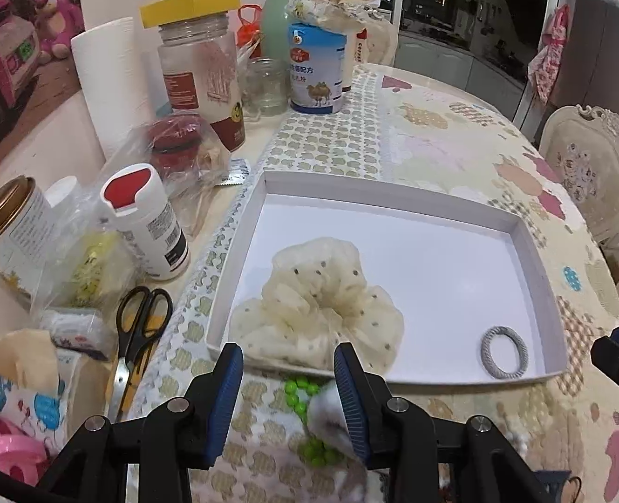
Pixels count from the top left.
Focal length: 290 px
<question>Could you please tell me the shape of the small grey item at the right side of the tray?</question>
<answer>It is shaped like a ring, with an open centre.</answer>
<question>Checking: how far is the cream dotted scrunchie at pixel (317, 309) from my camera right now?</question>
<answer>0.211m</answer>
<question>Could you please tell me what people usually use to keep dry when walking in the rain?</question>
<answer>An umbrella or a raincoat.</answer>
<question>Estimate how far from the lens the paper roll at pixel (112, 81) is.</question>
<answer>0.229m</answer>
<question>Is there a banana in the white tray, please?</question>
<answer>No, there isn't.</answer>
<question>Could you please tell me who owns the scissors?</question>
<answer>I'm sorry, but the photo can't show who owns the scissors.</answer>
